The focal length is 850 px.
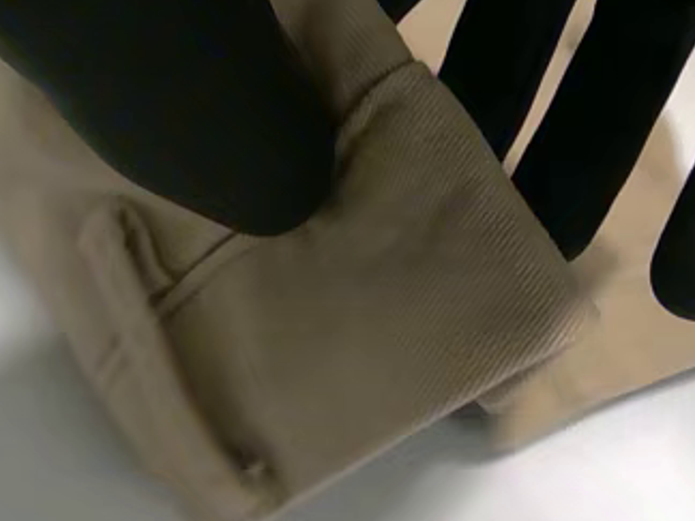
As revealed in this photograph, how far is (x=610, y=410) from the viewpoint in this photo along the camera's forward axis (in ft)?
0.881

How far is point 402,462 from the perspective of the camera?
22.5cm

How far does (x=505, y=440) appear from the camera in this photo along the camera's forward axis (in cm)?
24.1

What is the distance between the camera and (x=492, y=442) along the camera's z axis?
0.240 metres

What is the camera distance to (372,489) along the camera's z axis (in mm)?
216

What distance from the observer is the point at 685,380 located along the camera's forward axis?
0.991 ft
